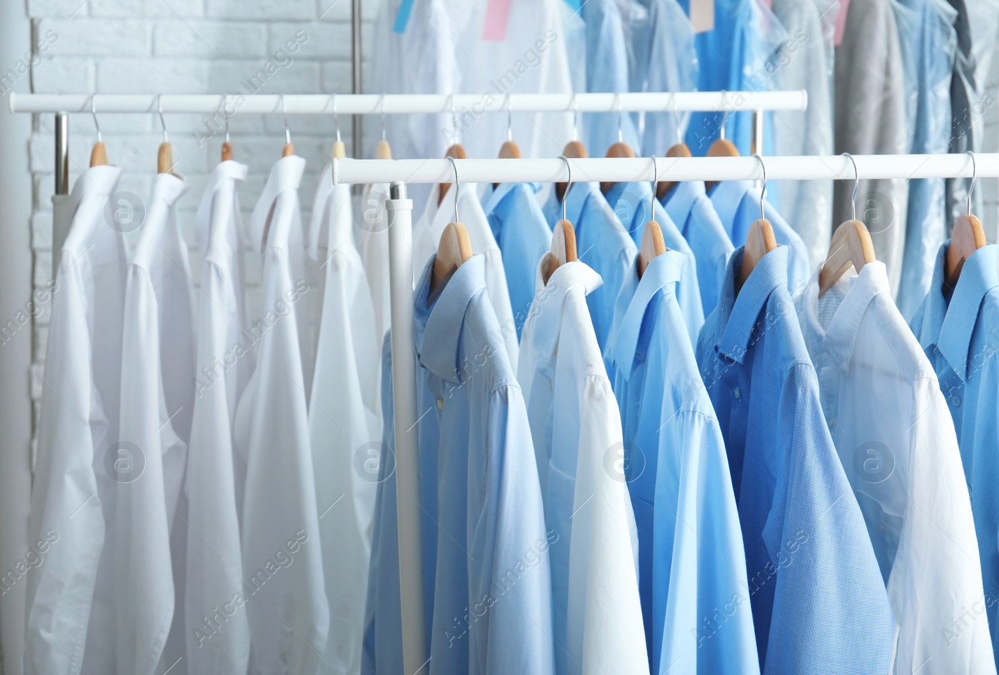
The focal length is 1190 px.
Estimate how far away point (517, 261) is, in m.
1.732
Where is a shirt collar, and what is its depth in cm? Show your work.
Pixel: (447, 316)
Endpoints: (431, 371), (472, 256)
Span in pixels = √((472 − 431)² + (371 − 256)²) = 122 px
Actual span ≈ 14.0 cm
Distance from the camera = focal length × actual span ÷ span in pixels = 1190 × 14.0 ÷ 122 = 136.6 cm
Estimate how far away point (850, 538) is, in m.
1.220
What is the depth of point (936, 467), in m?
1.240
